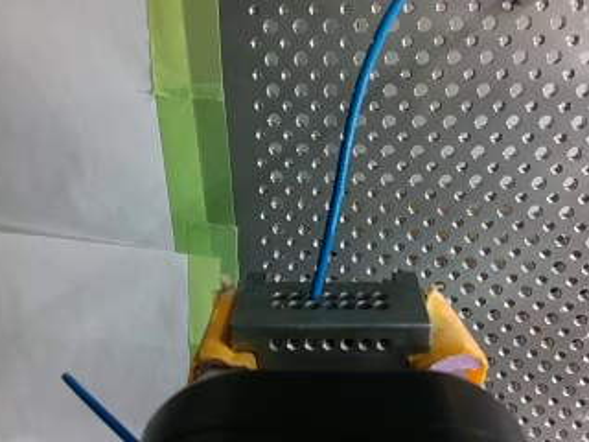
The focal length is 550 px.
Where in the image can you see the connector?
[330, 306]

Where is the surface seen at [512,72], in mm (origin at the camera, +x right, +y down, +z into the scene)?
(138, -94, 348)

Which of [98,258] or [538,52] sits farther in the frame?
[98,258]

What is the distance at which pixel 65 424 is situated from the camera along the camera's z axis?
0.535 metres

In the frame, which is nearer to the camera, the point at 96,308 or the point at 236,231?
the point at 236,231

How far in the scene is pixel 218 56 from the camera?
0.383 m

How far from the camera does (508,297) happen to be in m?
0.395

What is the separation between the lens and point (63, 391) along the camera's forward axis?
0.522 metres

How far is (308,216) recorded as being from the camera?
40.6 centimetres

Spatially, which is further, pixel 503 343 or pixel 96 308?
pixel 96 308

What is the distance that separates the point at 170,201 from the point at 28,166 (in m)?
0.118

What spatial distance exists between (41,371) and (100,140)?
23.6 centimetres

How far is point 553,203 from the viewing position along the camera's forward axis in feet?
1.209

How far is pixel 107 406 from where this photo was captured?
510 mm

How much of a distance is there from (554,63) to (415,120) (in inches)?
3.60

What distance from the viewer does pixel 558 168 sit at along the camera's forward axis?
14.37 inches

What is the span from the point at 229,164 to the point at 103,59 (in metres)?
0.113

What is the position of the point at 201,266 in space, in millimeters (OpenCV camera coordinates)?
(-73, 35, 436)
